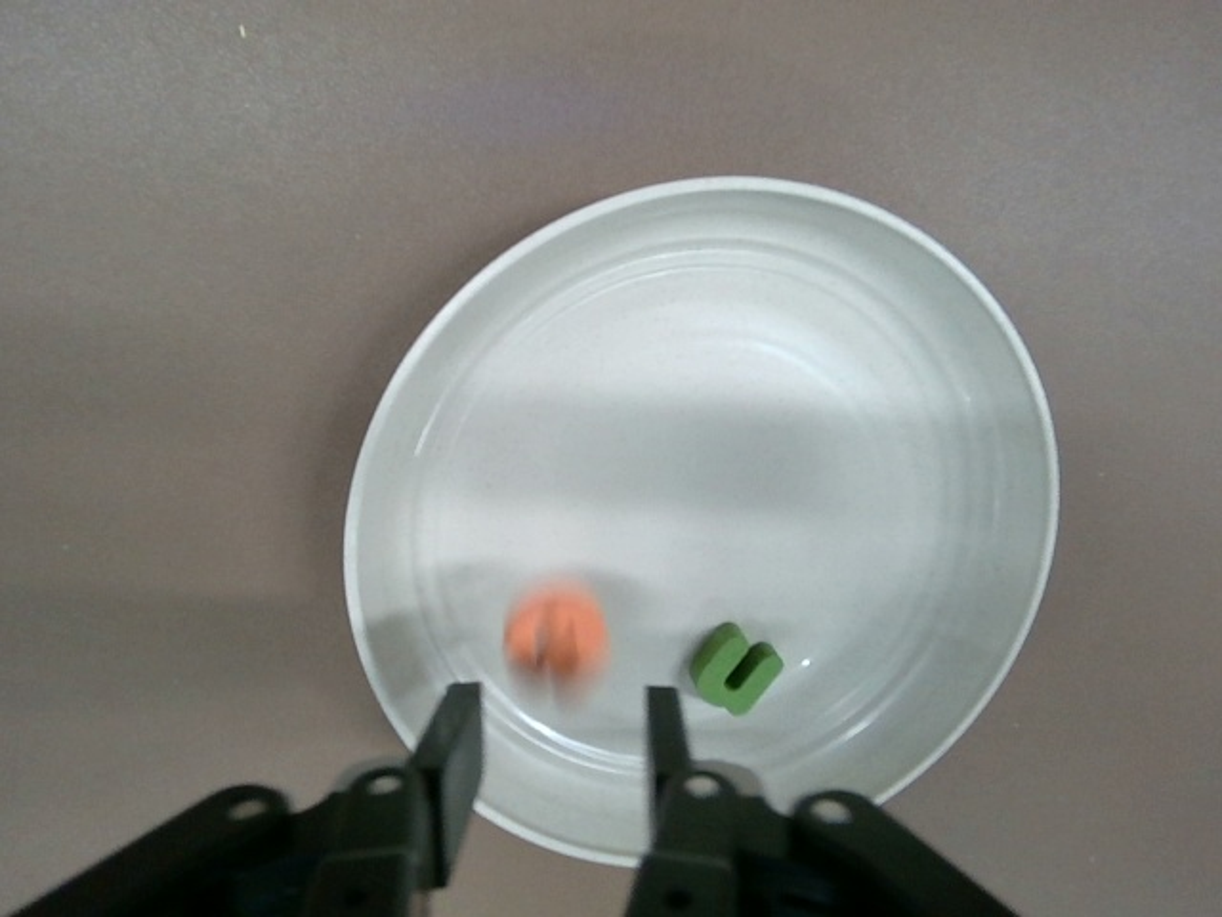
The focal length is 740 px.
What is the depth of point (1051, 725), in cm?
26.1
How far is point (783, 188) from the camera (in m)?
0.176
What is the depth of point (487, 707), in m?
0.220
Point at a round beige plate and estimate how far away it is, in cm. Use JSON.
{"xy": [917, 363], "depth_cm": 20.8}
